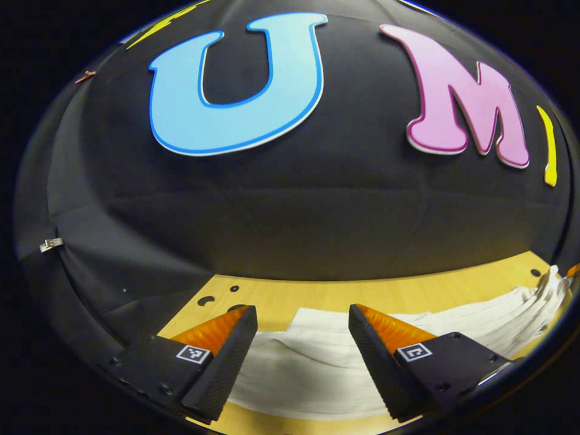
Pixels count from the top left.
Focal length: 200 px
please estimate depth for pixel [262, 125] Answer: It's about 22.6 centimeters away.
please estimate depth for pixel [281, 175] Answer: It's about 26.8 centimeters away.
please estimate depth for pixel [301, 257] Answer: It's about 36.7 centimeters away.
